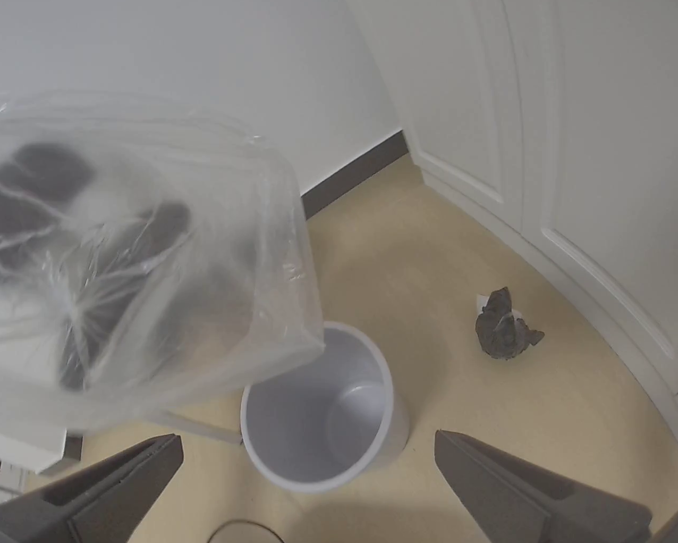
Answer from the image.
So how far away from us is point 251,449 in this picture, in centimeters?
About 31.5 cm.
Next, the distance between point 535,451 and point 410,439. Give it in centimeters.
About 22.5 cm.
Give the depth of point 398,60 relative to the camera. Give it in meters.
About 0.499 m.
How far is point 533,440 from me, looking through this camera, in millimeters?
About 365 mm.
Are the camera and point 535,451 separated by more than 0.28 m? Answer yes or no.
Yes.
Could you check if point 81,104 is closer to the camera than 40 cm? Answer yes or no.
No.
